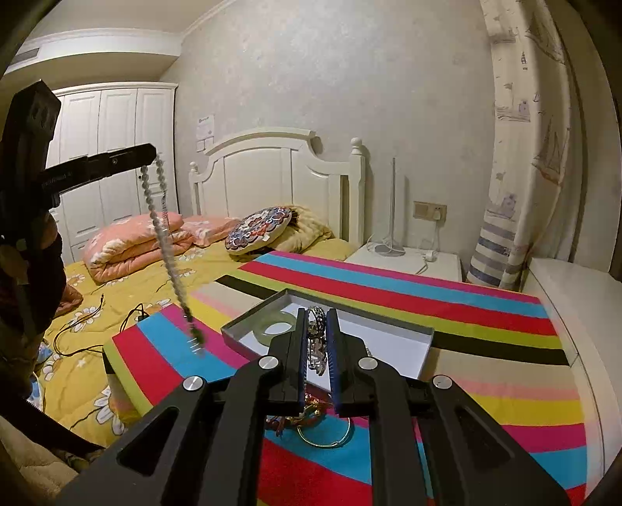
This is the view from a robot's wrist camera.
<question>Give me the range from the camera to point x=161, y=302. In cm, please. Use a full sentence.</question>
<answer>The depth of point x=161, y=302 is 77.4 centimetres.</answer>
<question>Please determine how far apart the white nightstand at x=409, y=257 and point x=280, y=224 are. In cm, please. Use a full sentence.</question>
<answer>In the real scene, the white nightstand at x=409, y=257 and point x=280, y=224 are separated by 63.7 centimetres, point to point.</answer>
<question>Which is the far one, the striped cloth at x=429, y=296 or the open white box at x=390, y=343? Use a full sentence.</question>
<answer>When the striped cloth at x=429, y=296 and the open white box at x=390, y=343 are compared by camera distance, the farther is the striped cloth.</answer>
<question>Has point x=407, y=221 got more than 84 centimetres of space between it and the camera?</question>
<answer>yes</answer>
<question>Where along the depth axis is the white nightstand at x=409, y=257, counting from the camera (cm)? Use a full sentence.</question>
<answer>The white nightstand at x=409, y=257 sits 107.5 centimetres from the camera.</answer>
